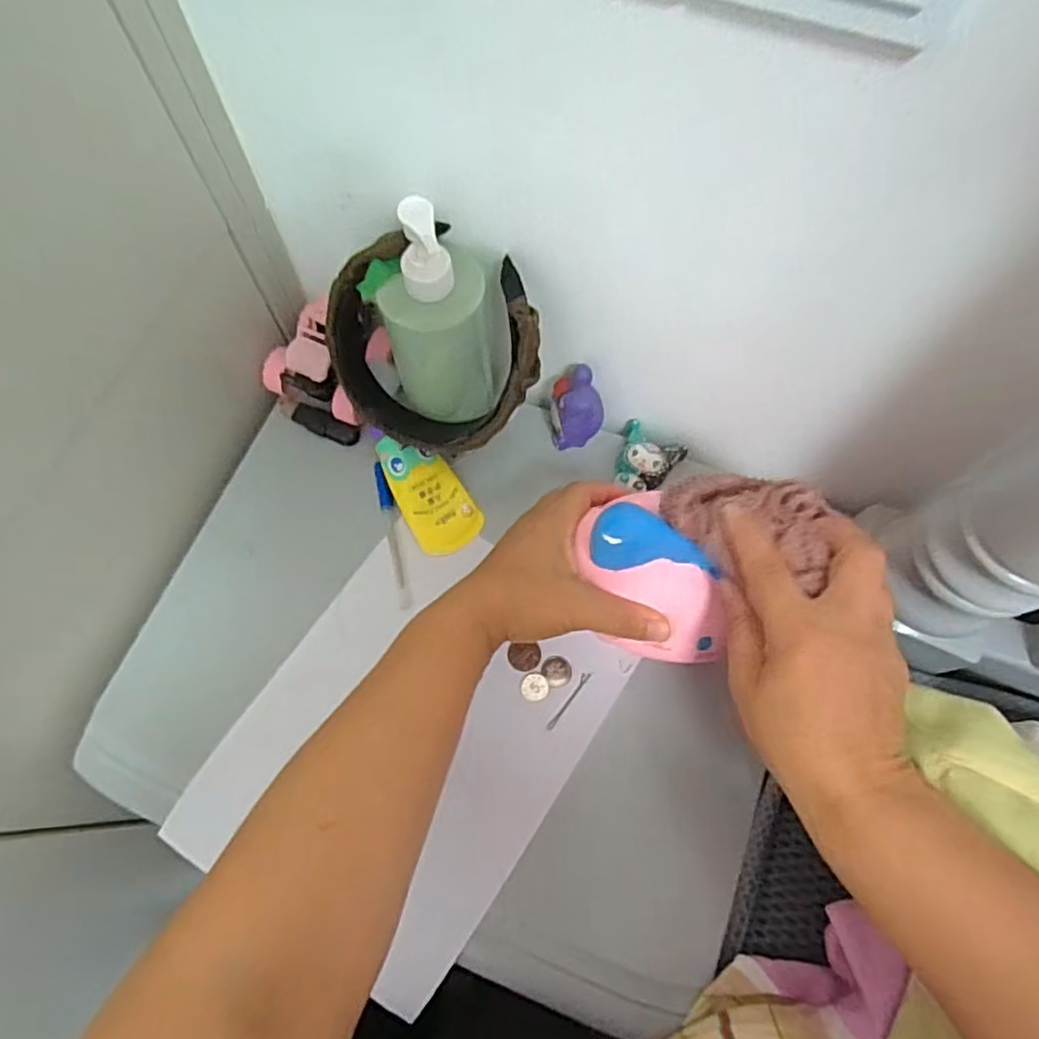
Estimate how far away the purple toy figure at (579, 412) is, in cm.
51.2
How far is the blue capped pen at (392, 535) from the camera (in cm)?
51.0
